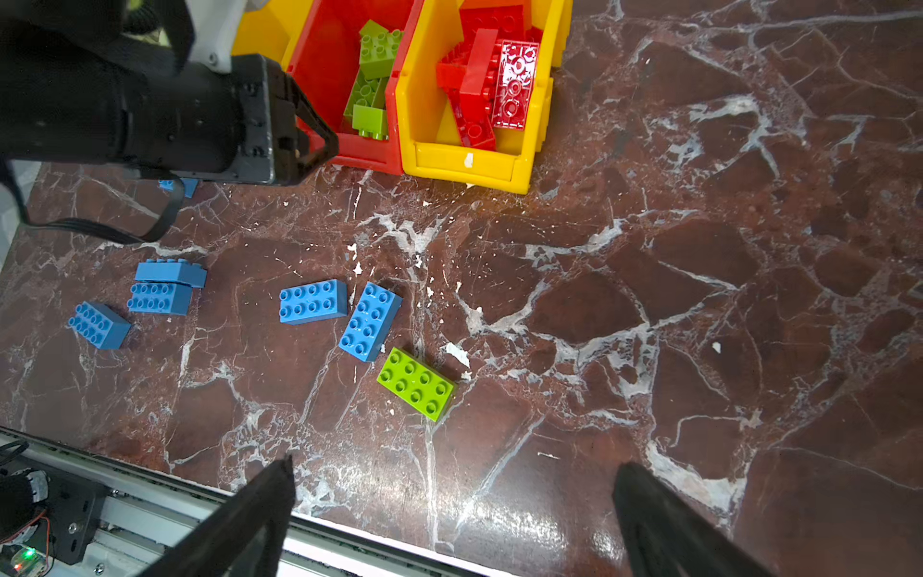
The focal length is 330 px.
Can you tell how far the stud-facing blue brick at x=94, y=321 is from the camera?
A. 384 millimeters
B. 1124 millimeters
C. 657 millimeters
A
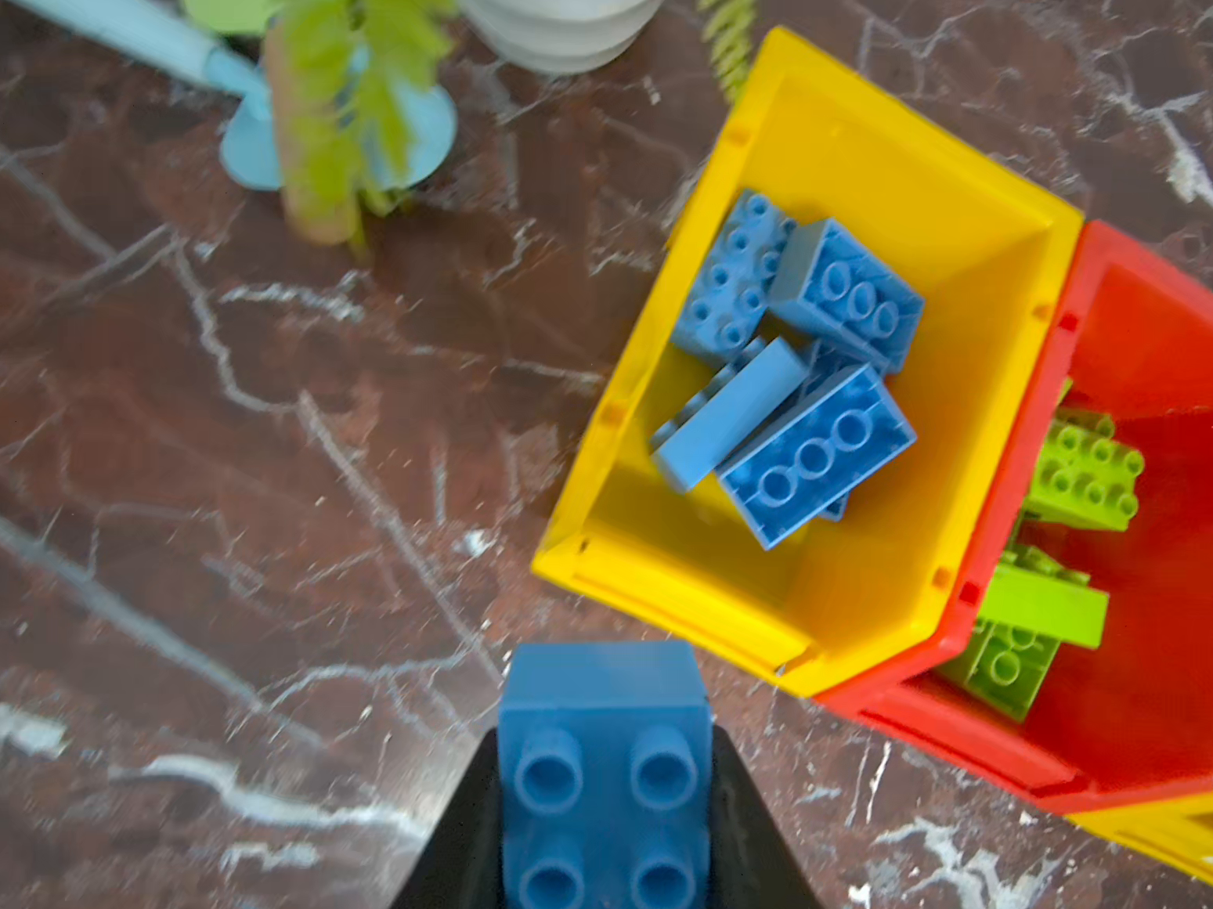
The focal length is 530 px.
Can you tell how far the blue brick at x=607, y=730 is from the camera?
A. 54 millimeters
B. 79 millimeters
B
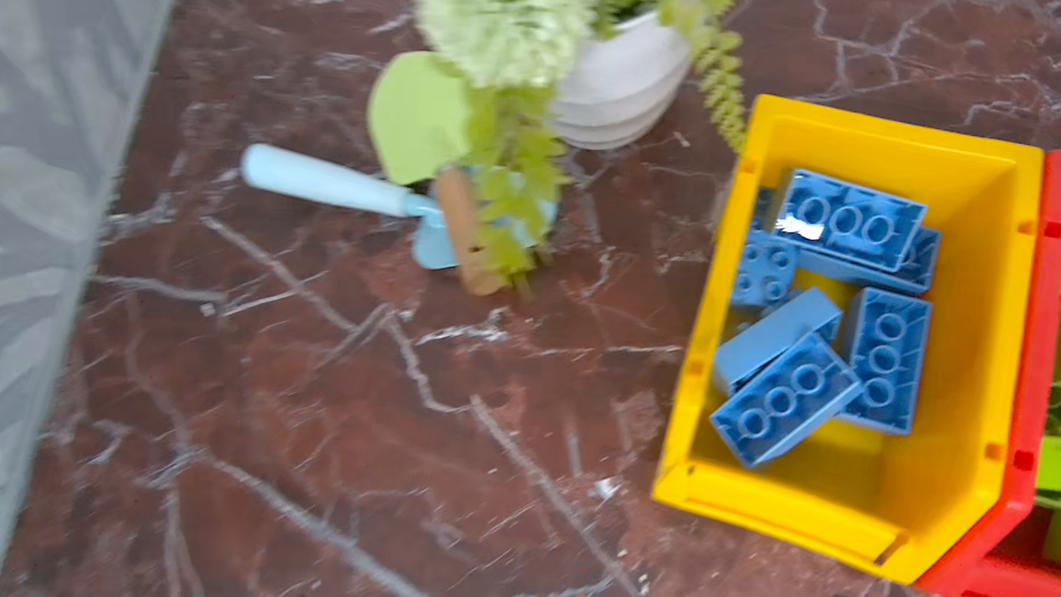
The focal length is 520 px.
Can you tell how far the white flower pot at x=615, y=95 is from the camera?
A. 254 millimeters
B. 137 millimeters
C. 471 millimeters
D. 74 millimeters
A
